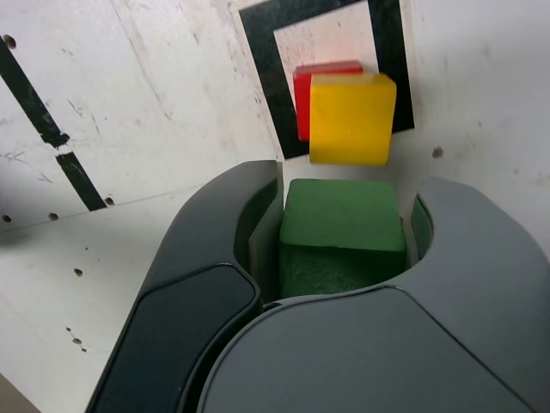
The yellow cube near 352,105, when compared with the short black strip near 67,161 in the photo, sits on the right.
To reach the short black strip, the red cube near 352,66 would have to move horizontally in the image, toward the left.
toward the red cube near 352,66, the camera-relative depth direction for the short black strip: closer
the depth move for the short black strip to reach the yellow cube near 352,105, relative to the camera, is closer
Looking at the image, the short black strip is positioned relative to the red cube near 352,66 in this vertical direction: down.
